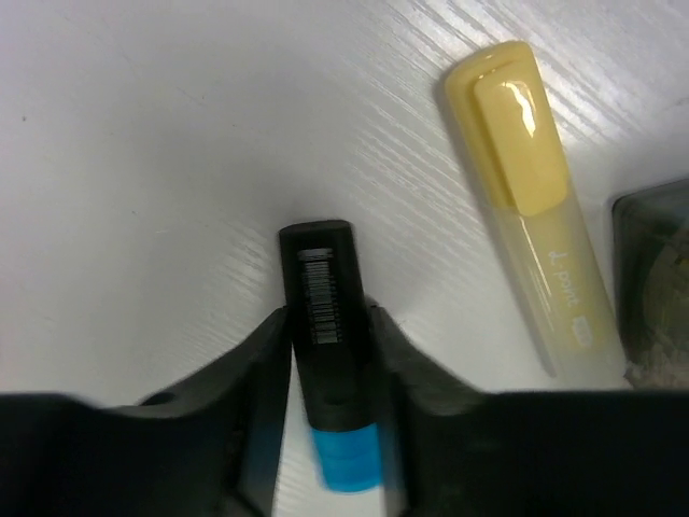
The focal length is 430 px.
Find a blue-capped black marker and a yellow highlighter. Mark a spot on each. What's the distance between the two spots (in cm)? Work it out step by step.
Blue-capped black marker: pixel (324, 291), depth ≈ 12.9 cm
Yellow highlighter: pixel (496, 94), depth ≈ 10.8 cm
Gap across the image ≈ 6.8 cm
Depth gap = 12.9 - 10.8 = 2.1 cm
Total distance = sqrt(gap across the image^2 + depth gap^2) = sqrt(6.8^2 + 2.1^2) = 7.1 cm
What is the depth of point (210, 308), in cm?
14.9
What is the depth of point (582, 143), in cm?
12.7
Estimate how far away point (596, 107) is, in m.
0.123
